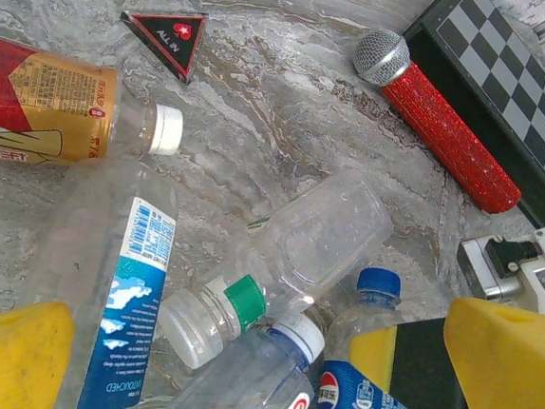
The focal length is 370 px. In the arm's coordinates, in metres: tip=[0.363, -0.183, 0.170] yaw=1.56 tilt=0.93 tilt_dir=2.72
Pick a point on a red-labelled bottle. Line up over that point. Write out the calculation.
Red-labelled bottle: at (28, 104)
Spot straight below the gripper: (154, 325)
Offset right in the picture ≈ -0.072 m
Offset up in the picture ≈ 0.096 m
Picture right, in the arm's axes = (cos(yaw), sin(yaw)) = (cos(1.56), sin(1.56)) = (0.011, 1.000)
Picture up, in the arm's axes = (-sin(yaw), cos(yaw)) = (-1.000, 0.011)
Move = offset right × picture right + offset up × picture up = -0.072 × (0.011, 1.000) + 0.096 × (-1.000, 0.011) = (-0.097, -0.071) m
Target = tip + move = (0.363, -0.183) + (-0.097, -0.071) = (0.266, -0.254) m
Length of the move = √((-0.097)² + (-0.071)²) = 0.120 m
Lined up before the move (within 0.02 m)? 0.120 ≥ 0.02, so no
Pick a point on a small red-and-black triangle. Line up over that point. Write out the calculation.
Small red-and-black triangle: at (168, 33)
Spot straight below the gripper: (154, 325)
Offset right in the picture ≈ -0.001 m
Offset up in the picture ≈ 0.205 m
Picture right, in the arm's axes = (cos(yaw), sin(yaw)) = (cos(1.56), sin(1.56)) = (0.011, 1.000)
Picture up, in the arm's axes = (-sin(yaw), cos(yaw)) = (-1.000, 0.011)
Move = offset right × picture right + offset up × picture up = -0.001 × (0.011, 1.000) + 0.205 × (-1.000, 0.011) = (-0.205, 0.001) m
Target = tip + move = (0.363, -0.183) + (-0.205, 0.001) = (0.158, -0.182) m
Length of the move = √((-0.205)² + 0.001²) = 0.205 m
Lined up before the move (within 0.02 m)? 0.205 ≥ 0.02, so no
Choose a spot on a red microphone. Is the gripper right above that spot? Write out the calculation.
Red microphone: at (446, 133)
Spot straight below the gripper: (154, 325)
Offset right in the picture ≈ 0.273 m
Offset up in the picture ≈ 0.177 m
Picture right, in the arm's axes = (cos(yaw), sin(yaw)) = (cos(1.56), sin(1.56)) = (0.011, 1.000)
Picture up, in the arm's axes = (-sin(yaw), cos(yaw)) = (-1.000, 0.011)
Move = offset right × picture right + offset up × picture up = 0.273 × (0.011, 1.000) + 0.177 × (-1.000, 0.011) = (-0.174, 0.275) m
Target = tip + move = (0.363, -0.183) + (-0.174, 0.275) = (0.189, 0.092) m
Length of the move = √((-0.174)² + 0.275²) = 0.325 m
Lined up (within 0.02 m)? 0.325 ≥ 0.02, so no
